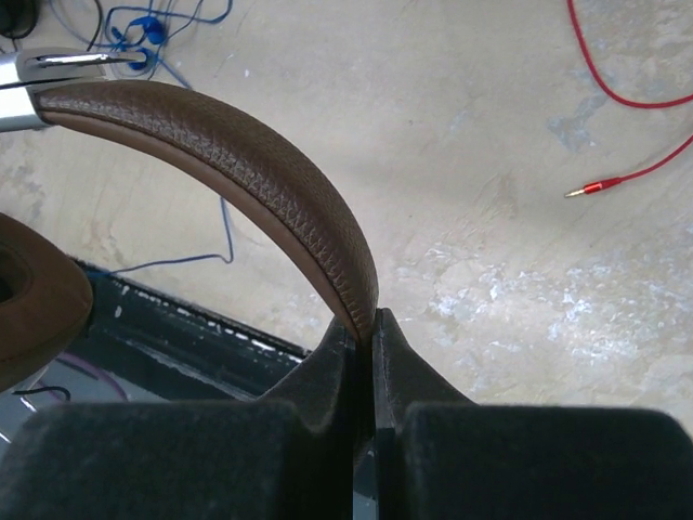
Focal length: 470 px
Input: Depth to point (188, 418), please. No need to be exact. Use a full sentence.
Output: Point (188, 418) lies at roughly 0.03 metres from the camera.
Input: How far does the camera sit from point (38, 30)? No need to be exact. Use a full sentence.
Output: Relative to the camera, point (38, 30) sits at a depth of 0.48 metres.
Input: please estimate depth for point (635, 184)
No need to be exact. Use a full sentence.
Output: The scene depth at point (635, 184) is 0.33 metres.
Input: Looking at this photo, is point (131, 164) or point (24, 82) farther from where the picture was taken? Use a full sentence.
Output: As for point (131, 164) and point (24, 82), the farther away is point (131, 164).
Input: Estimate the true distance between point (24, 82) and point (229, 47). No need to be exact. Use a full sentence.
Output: Measured in 3D, the distance from point (24, 82) to point (229, 47) is 0.34 metres.
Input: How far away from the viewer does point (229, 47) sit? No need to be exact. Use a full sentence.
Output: The z-distance from the camera to point (229, 47) is 0.42 metres.
